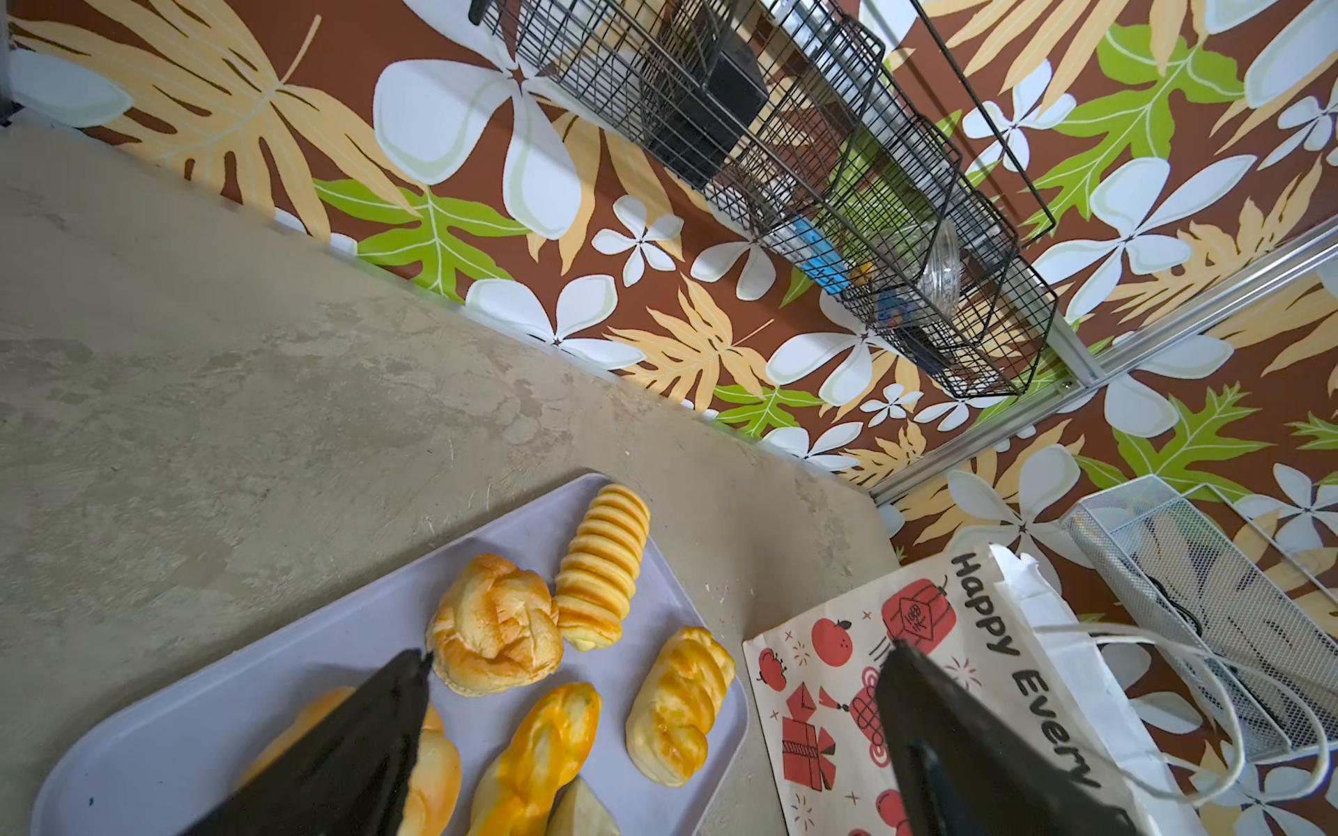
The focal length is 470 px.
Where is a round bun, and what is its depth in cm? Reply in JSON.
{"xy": [495, 639], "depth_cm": 30.4}
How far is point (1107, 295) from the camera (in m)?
0.639
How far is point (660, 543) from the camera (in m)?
0.502
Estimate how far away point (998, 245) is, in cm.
51.1
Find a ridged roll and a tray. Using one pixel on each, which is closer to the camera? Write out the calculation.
Ridged roll: pixel (601, 564), depth: about 39.3 cm
Tray: pixel (155, 764), depth: about 22.1 cm
Depths: 22.1 < 39.3
Closer to the camera: tray
